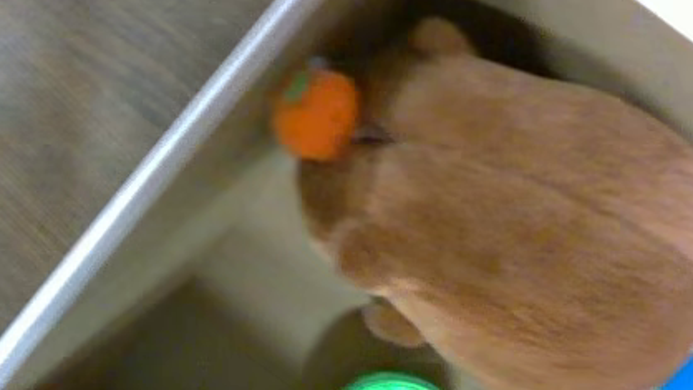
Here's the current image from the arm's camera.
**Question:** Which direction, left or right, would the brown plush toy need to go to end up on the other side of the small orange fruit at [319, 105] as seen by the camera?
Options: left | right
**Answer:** left

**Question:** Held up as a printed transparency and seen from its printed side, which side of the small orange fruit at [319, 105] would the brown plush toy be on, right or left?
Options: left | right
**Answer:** right

